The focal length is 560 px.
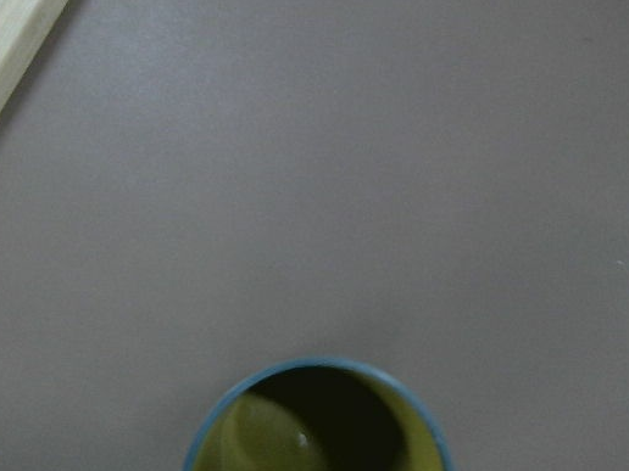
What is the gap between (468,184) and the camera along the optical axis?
0.279m

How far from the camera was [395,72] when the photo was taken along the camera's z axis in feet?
0.964

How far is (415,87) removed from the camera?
0.291 meters

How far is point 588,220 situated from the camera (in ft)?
0.886

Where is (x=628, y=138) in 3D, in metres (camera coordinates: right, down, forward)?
(0.153, -0.048, 0.275)

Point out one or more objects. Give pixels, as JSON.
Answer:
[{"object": "cup", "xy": [290, 460]}]

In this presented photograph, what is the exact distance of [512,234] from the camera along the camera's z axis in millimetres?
273

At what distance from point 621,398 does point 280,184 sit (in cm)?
18.9

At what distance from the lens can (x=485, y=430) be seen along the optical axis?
10.19 inches

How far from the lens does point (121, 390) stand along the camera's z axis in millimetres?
281

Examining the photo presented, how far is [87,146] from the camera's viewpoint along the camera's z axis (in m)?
0.306

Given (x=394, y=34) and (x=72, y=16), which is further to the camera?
(x=72, y=16)

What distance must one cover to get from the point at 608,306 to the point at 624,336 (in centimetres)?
1.5

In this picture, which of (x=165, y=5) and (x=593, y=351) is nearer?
(x=593, y=351)

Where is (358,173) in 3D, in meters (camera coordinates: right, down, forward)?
(0.023, -0.032, 0.287)

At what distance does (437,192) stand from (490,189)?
26 mm

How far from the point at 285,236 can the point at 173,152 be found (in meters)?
0.076
